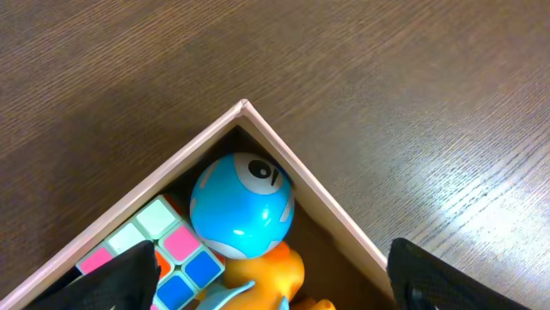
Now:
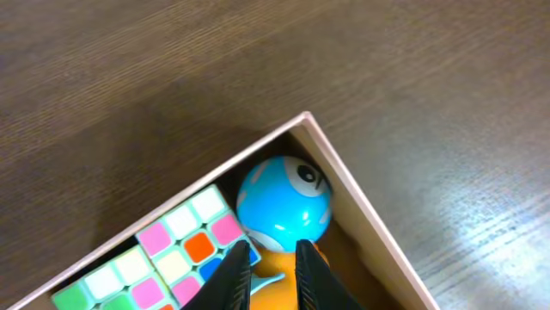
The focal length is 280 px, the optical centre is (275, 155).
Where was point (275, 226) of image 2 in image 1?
[233, 231]
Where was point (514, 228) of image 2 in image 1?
[486, 195]
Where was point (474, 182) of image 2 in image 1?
[442, 154]
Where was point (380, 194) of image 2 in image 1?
[350, 179]
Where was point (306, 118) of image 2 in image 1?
[244, 107]
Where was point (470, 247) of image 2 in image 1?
[447, 220]
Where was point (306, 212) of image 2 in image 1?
[265, 211]
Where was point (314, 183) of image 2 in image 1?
[270, 179]
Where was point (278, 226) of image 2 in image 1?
[237, 232]
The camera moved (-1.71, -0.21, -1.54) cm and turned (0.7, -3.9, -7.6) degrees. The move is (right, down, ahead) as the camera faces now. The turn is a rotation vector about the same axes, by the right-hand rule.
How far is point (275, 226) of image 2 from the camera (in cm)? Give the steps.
In image 1: (233, 231)
Lens distortion: small
Without the rotation = (233, 231) rotated by (-0.7, 3.9, 7.6) degrees = (242, 229)
Disparity in x = 242 - 275 = -33 px
Pixels from centre = 242 - 275 = -33 px
Depth = (focal length * move right - pixels from centre * move ahead) / disparity = (280 * (-1.71) - (-33) * (-1.54)) / (-33) = (-478.8 - 50.82) / (-33) = -529.62 / (-33) = 16.0 cm
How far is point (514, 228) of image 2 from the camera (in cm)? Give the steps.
In image 1: (486, 195)
Lens distortion: small
Without the rotation = (486, 195) rotated by (-0.7, 3.9, 7.6) degrees = (510, 231)
Disparity in x = 510 - 514 = -4 px, too small to triangulate
Estimated depth ~ 25.8 cm
